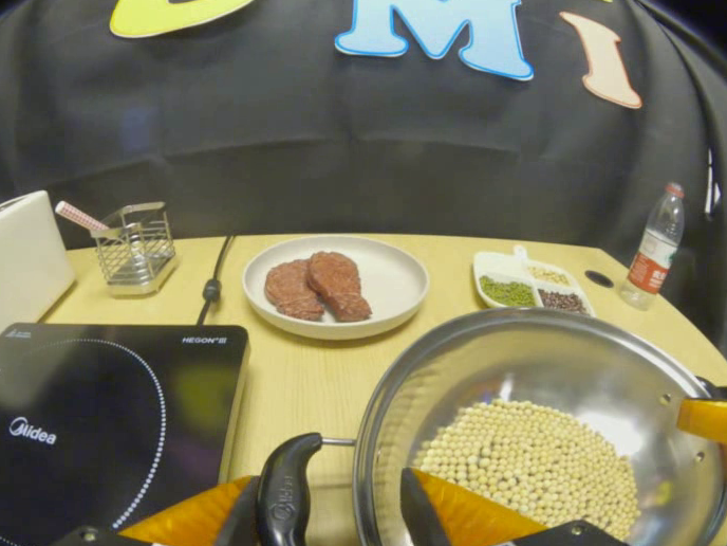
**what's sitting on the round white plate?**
Two reddish-brown pieces that look like steak are on the plate.

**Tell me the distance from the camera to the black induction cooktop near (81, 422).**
~141 millimeters

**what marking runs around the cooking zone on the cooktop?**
a dotted white circle

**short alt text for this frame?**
Robot gripper's view of a tabletop cooking setup

